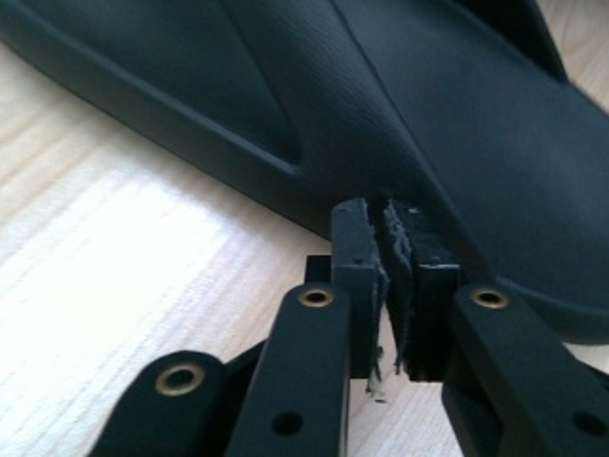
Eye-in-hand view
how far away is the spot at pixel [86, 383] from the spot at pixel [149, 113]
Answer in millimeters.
My estimate is 74 mm.
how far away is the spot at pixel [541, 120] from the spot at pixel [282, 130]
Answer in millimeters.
My estimate is 88 mm.
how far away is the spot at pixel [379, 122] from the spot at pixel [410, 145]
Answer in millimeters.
My estimate is 10 mm.
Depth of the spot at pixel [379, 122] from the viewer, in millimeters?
Looks like 99 mm.
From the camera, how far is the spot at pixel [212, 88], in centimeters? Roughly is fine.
Estimated at 11 cm.
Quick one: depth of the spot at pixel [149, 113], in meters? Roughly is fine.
I'd estimate 0.12 m.
